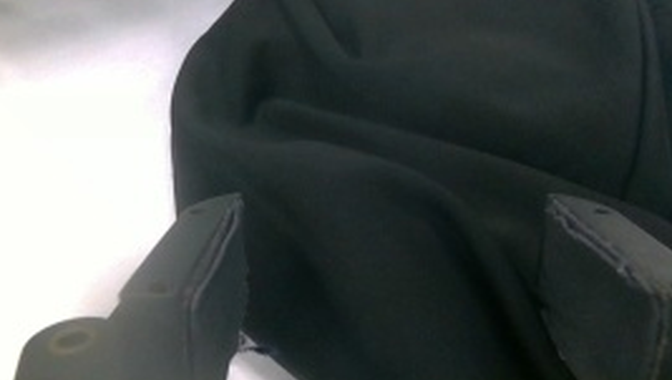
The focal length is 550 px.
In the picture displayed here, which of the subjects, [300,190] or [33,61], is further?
[33,61]

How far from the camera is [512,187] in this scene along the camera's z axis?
13.6cm

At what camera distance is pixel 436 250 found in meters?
0.126

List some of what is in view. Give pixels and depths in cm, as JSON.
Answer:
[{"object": "cloth", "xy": [441, 86], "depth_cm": 16.6}]

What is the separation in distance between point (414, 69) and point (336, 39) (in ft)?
0.105

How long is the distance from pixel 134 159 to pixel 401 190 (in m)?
0.092

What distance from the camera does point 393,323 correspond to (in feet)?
0.368

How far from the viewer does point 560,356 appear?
0.094 meters

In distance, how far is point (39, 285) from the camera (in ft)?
0.509

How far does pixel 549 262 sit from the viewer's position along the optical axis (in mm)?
96

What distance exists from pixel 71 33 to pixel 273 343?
163mm

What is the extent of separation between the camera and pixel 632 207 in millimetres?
122

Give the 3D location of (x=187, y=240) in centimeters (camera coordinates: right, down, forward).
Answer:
(-2.3, 0.8, 8.5)

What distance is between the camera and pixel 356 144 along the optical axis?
163 millimetres

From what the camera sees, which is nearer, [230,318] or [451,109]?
[230,318]

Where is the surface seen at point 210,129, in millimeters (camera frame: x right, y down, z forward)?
(-39, -19, 169)

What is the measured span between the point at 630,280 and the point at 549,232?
0.023 m

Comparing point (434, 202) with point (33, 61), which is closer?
point (434, 202)
